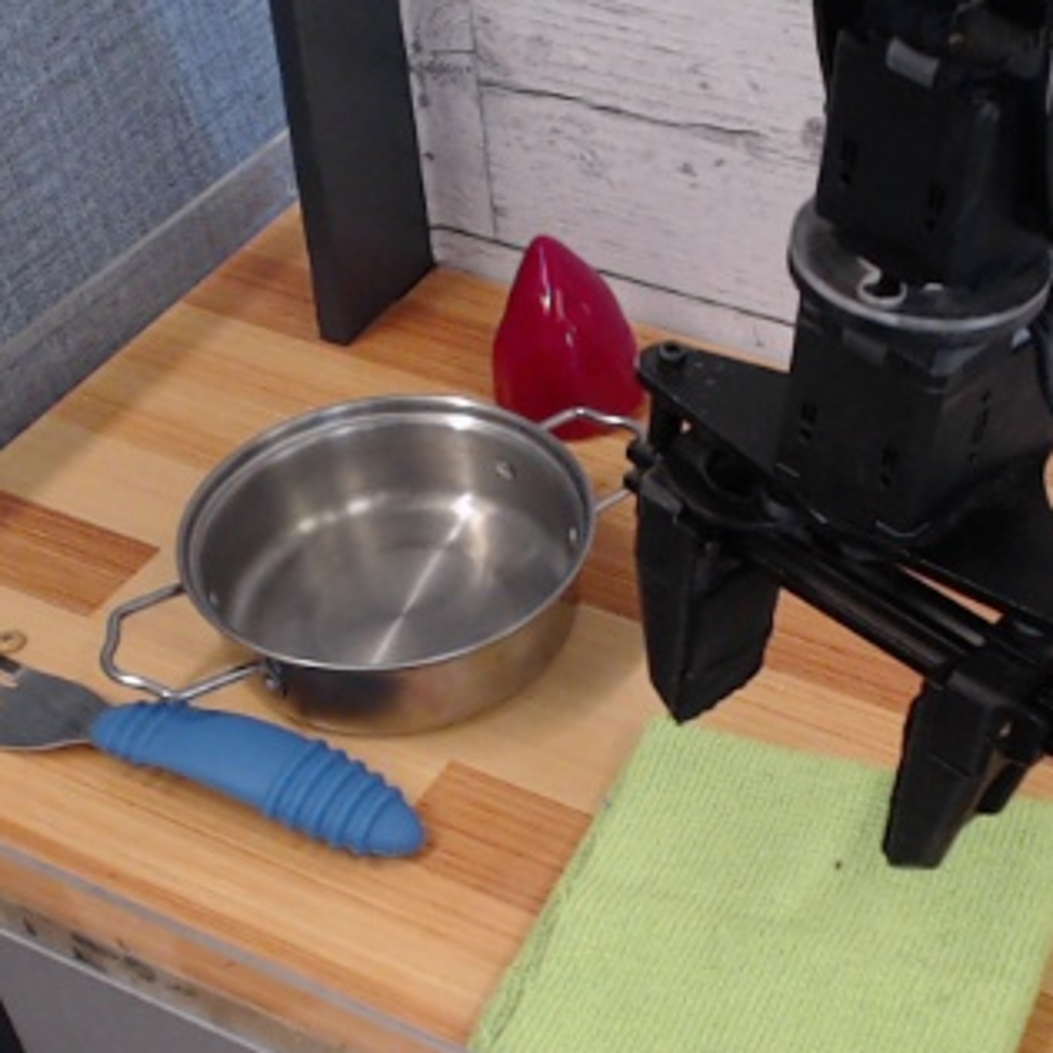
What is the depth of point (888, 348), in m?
0.305
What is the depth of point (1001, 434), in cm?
33.0
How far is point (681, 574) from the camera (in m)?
0.360
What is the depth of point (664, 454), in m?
0.366
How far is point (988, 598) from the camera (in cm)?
32.0
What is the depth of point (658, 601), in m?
0.369
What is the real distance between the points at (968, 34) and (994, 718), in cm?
10.5
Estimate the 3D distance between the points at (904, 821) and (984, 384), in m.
0.080
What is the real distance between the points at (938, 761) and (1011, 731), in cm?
1.3
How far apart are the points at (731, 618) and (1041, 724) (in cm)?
7.3
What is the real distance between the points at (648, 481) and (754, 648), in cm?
5.0
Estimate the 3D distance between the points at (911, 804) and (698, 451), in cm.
7.2
